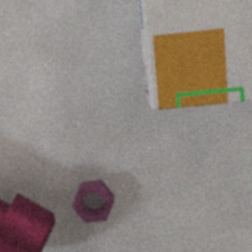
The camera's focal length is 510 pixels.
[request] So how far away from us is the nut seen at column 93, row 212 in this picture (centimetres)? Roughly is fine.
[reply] 23 centimetres
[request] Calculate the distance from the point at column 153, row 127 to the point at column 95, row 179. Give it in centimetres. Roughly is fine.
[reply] 3 centimetres
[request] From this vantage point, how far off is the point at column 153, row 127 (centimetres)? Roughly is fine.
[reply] 22 centimetres
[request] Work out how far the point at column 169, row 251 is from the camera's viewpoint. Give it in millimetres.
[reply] 235 millimetres
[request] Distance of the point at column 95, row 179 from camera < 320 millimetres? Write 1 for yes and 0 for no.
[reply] 1
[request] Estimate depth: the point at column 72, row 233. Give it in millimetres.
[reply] 232 millimetres
